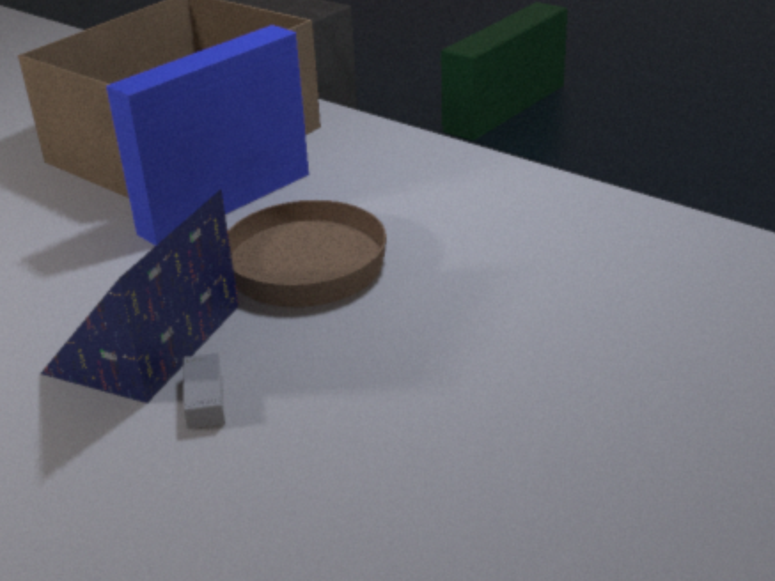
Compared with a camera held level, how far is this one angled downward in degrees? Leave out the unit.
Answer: 33
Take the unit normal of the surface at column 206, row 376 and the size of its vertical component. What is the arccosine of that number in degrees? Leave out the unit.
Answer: 0
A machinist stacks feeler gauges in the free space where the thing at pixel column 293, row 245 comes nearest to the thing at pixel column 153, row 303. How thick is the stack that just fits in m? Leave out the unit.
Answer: 0.01
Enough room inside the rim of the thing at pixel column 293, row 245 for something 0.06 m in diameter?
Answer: Yes
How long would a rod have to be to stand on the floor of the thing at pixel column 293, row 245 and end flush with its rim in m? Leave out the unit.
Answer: 0.02
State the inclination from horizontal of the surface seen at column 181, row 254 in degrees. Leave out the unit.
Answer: 90
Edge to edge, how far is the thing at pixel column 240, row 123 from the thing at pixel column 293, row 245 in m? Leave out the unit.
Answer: 0.05
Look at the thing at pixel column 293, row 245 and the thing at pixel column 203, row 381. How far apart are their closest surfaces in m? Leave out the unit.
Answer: 0.09
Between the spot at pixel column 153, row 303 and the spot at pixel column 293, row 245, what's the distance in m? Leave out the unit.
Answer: 0.21
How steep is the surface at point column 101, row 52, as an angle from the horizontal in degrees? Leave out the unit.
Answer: 90
